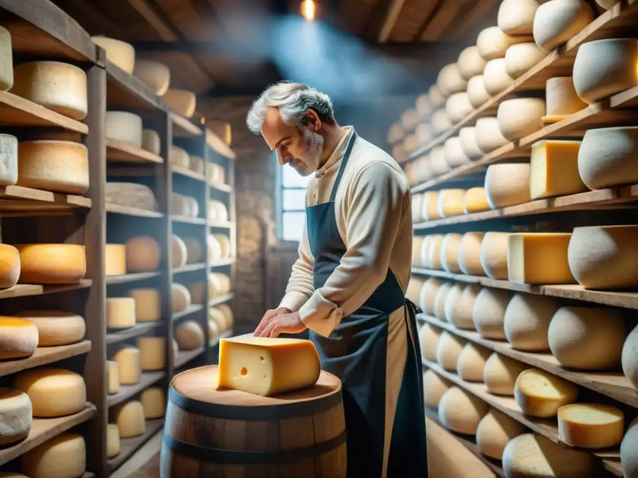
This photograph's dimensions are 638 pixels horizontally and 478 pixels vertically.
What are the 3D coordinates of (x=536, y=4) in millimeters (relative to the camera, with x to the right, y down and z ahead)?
(1014, -1098, 3012)

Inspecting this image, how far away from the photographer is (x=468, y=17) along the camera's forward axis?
15.2ft

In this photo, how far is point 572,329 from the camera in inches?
101

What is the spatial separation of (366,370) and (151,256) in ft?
8.29

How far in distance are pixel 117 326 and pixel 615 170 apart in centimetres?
271

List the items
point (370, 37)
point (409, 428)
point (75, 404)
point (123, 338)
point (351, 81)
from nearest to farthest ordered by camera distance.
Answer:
point (409, 428) → point (75, 404) → point (123, 338) → point (370, 37) → point (351, 81)

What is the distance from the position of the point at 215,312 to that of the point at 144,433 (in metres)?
2.00

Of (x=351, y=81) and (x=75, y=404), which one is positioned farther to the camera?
(x=351, y=81)

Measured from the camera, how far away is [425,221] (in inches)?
190

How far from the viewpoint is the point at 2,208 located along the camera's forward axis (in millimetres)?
2779

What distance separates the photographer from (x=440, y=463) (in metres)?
3.50

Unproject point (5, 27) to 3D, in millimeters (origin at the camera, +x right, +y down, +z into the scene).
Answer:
(-1166, -788, 2402)

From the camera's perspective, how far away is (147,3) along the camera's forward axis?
4207 millimetres

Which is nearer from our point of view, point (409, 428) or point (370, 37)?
point (409, 428)

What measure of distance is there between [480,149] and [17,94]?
2354mm

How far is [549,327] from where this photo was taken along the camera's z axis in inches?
107

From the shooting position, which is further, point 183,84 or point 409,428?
point 183,84

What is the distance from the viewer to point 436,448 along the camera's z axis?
12.3ft

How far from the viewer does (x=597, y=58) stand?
2252mm

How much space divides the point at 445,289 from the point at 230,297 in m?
2.58

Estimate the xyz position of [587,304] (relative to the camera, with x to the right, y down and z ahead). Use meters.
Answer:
(1.22, 0.30, 2.94)

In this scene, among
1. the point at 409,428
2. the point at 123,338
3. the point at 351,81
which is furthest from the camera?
the point at 351,81

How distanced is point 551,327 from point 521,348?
0.36m
